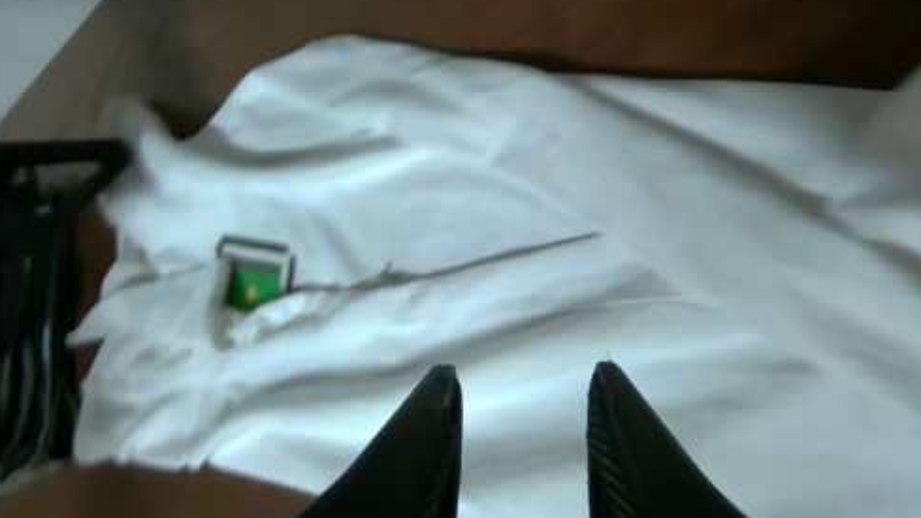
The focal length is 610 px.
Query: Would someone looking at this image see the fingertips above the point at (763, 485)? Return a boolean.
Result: True
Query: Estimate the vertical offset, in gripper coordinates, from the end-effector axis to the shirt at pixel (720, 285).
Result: Down: 4.1 centimeters
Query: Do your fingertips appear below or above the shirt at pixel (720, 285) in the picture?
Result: Below
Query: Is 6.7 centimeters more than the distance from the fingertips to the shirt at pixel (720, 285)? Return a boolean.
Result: False
